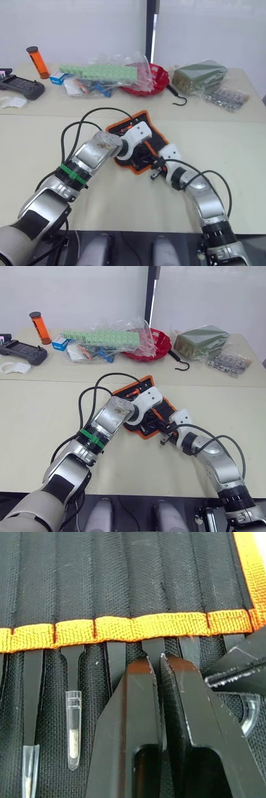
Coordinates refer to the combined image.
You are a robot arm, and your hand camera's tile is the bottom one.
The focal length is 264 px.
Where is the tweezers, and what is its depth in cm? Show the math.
Position in the image: (73, 677)
Edges: (72, 646), (72, 770)
Size in pixels = 770 - 646 = 124 px
Actual size ≈ 4.6 cm
Distance from the camera = focal length × actual size / size in pixels = 264 × 4.6 / 124 = 9.8 cm
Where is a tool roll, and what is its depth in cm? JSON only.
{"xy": [87, 564], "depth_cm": 12.0}
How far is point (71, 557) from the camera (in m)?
0.12
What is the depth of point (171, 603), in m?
0.11
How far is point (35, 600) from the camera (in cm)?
11.4
